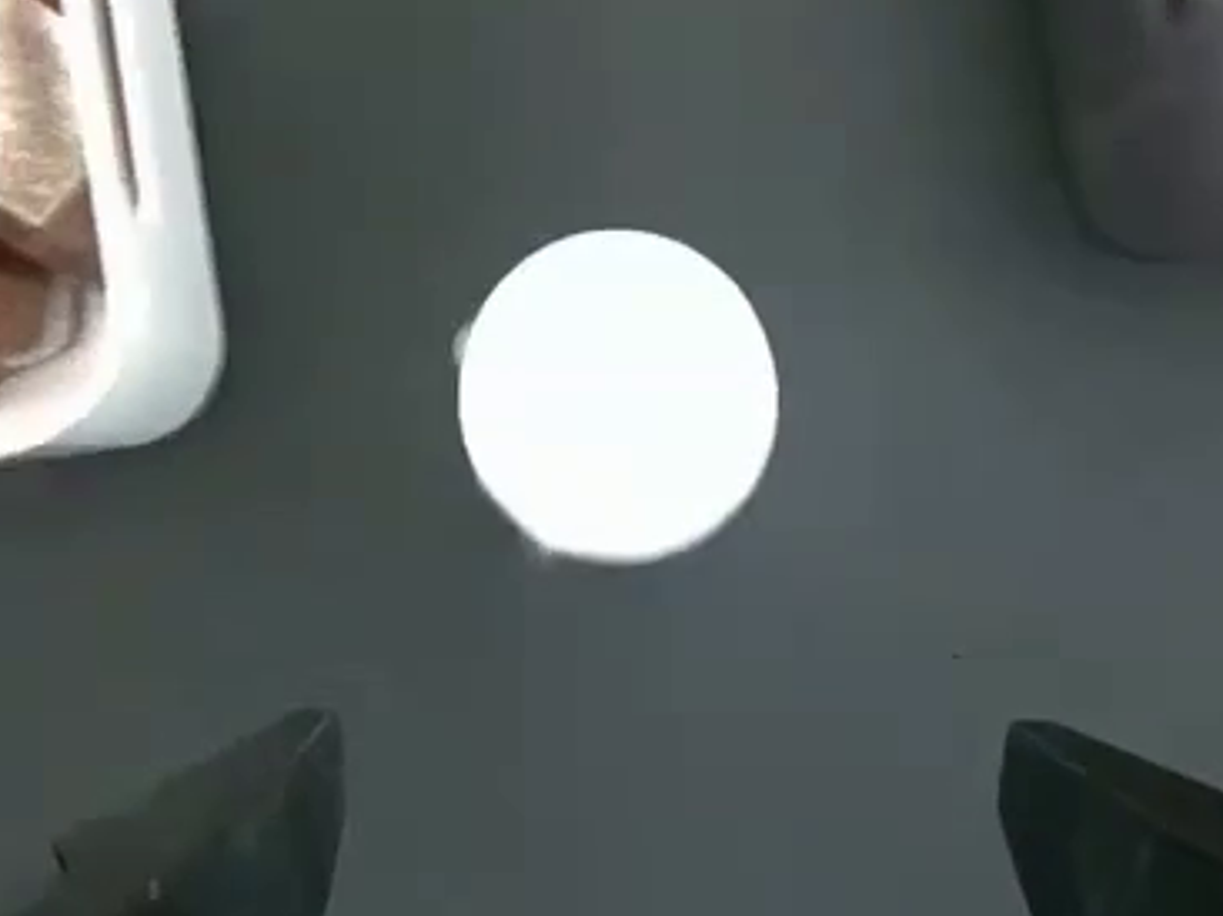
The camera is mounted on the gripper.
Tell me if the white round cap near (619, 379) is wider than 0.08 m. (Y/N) N
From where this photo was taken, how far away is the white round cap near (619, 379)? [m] ~0.15 m
